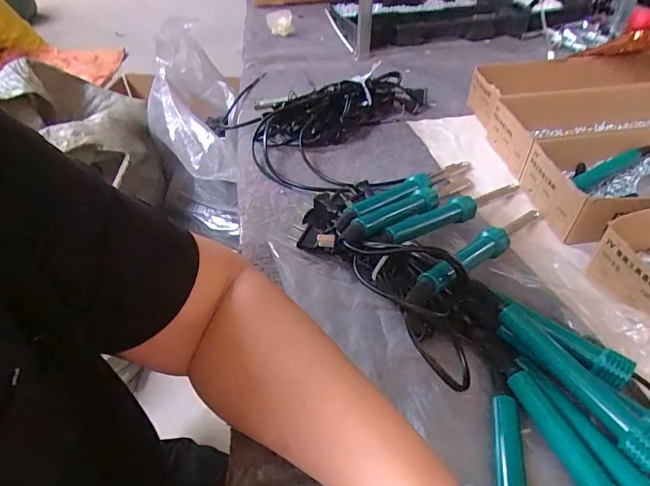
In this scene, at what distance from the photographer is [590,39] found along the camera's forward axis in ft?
2.491

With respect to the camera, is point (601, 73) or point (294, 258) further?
point (601, 73)

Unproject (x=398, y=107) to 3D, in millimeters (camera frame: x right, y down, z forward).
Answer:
(109, -200, 622)

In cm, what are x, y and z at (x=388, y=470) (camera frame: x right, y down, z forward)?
(3.1, 10.9, 20.2)

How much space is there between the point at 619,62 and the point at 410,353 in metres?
0.568

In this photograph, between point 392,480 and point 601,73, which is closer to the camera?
point 392,480

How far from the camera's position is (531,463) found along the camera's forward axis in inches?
10.39

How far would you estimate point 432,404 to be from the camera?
0.292m

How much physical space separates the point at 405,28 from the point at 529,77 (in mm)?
282

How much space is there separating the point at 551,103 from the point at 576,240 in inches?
9.06

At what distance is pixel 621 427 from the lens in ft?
0.823

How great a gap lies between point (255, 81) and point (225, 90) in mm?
54

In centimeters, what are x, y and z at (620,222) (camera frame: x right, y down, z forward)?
(24.7, -1.7, 35.1)

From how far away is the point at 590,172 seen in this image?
429 millimetres

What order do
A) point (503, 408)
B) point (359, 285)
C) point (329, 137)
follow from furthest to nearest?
point (329, 137) → point (359, 285) → point (503, 408)

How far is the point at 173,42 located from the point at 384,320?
0.661 meters

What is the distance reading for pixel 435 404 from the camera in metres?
0.293

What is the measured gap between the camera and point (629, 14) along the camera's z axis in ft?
2.523

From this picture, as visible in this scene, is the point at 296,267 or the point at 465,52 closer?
the point at 296,267

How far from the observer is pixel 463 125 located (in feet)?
1.956

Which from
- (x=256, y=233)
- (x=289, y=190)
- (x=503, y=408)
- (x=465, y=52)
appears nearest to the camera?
(x=503, y=408)

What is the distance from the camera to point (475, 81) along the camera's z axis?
0.598m

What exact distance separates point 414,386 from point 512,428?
68mm
